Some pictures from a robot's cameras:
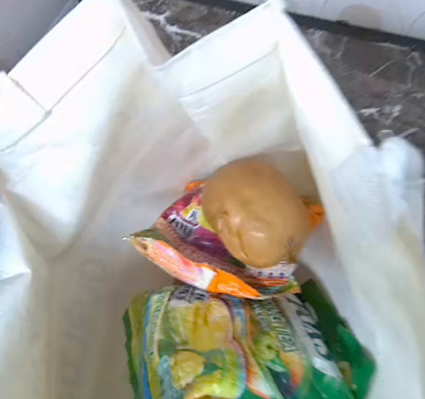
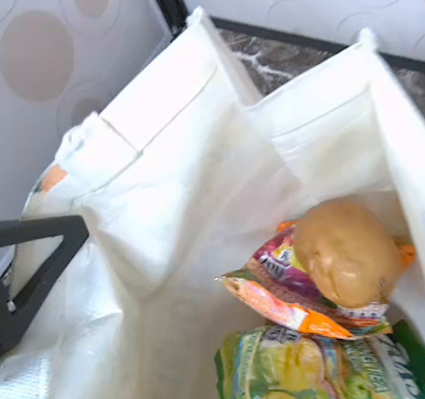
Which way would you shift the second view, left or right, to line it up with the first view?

left

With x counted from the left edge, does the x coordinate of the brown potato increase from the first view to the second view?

yes

